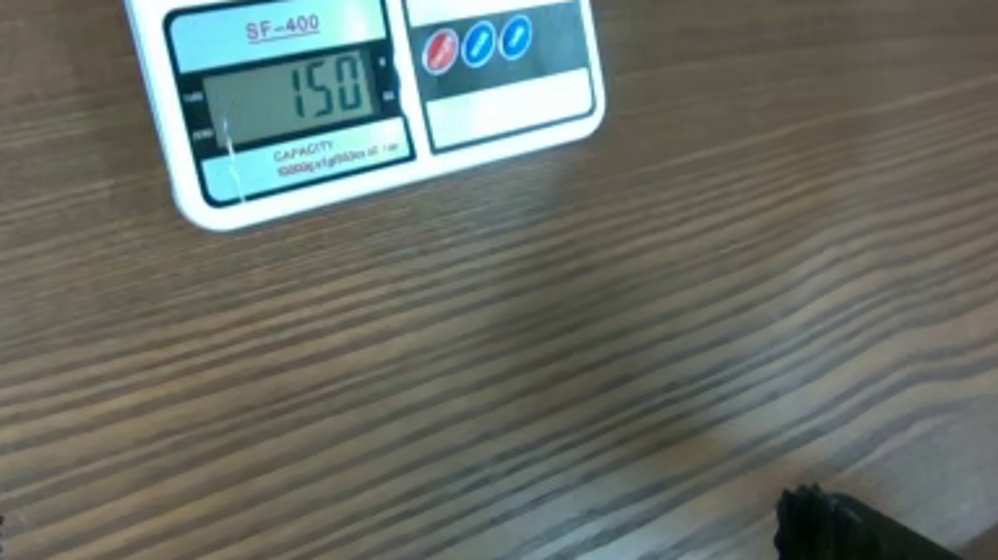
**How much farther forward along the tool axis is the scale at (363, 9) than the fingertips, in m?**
Roughly 0.185 metres ahead of the tips.

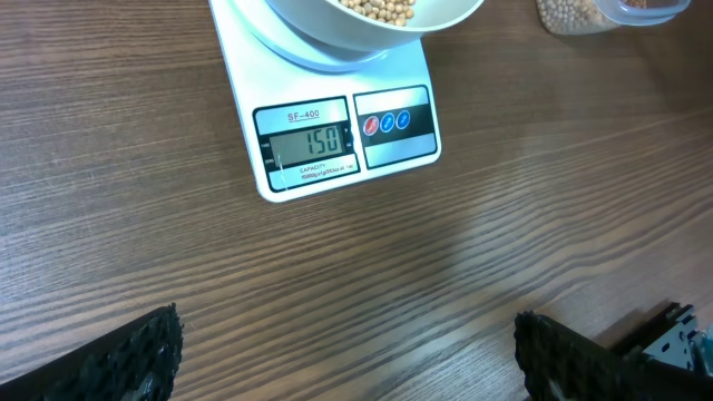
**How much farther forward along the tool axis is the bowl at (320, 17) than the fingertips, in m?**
Roughly 0.136 metres ahead of the tips.

